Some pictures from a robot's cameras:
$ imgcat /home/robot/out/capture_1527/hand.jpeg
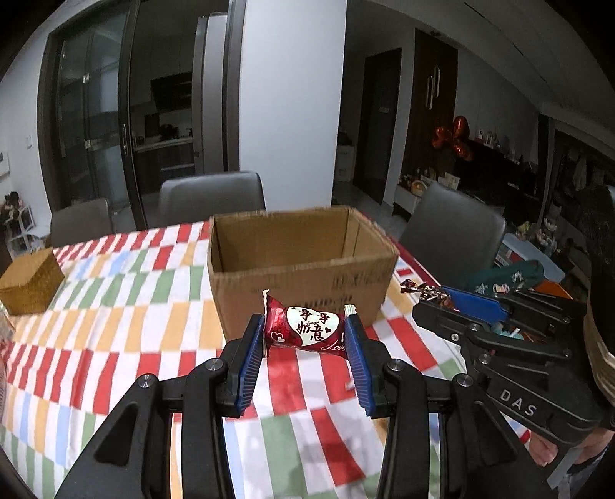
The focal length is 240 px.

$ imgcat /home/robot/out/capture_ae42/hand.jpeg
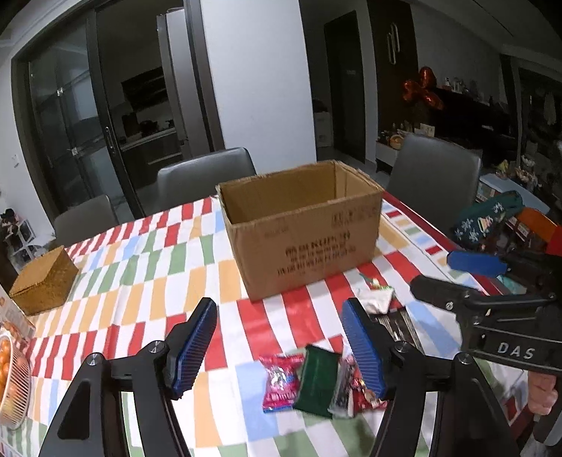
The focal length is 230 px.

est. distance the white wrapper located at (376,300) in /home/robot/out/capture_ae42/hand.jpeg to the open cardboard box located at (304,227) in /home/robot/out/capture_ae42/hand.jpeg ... 0.14 m
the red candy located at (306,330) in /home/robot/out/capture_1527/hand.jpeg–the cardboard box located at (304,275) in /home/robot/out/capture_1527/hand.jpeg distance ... 0.14 m
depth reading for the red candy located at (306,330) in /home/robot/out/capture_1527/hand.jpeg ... 0.11 m
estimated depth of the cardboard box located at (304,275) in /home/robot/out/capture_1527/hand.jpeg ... 0.26 m
